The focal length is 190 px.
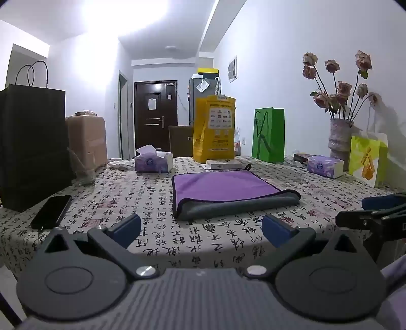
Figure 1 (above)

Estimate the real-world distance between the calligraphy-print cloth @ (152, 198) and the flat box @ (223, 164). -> About 37cm
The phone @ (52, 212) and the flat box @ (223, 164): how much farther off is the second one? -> About 43cm
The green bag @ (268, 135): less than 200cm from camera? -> Yep
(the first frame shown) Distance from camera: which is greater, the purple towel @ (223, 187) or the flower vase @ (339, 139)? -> The flower vase
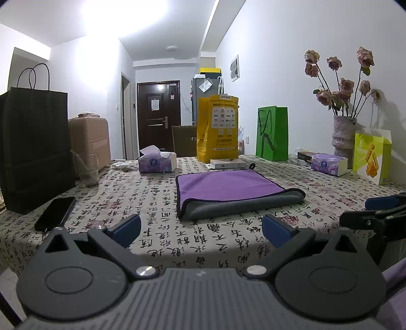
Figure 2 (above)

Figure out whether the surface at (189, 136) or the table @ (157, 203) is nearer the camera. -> The table @ (157, 203)
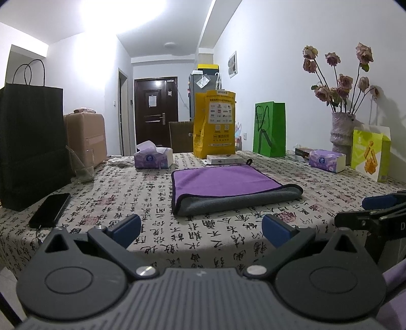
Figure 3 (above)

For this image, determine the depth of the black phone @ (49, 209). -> About 32cm
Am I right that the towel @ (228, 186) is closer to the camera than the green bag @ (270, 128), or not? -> Yep
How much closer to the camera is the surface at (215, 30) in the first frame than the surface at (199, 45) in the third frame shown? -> 87cm
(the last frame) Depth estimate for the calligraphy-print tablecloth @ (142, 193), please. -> About 46cm
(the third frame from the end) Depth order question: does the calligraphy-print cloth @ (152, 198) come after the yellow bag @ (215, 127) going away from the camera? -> Nope
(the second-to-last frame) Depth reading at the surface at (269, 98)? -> About 165cm
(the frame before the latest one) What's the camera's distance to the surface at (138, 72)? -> About 451cm
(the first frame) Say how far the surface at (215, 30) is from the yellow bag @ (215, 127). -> About 287cm
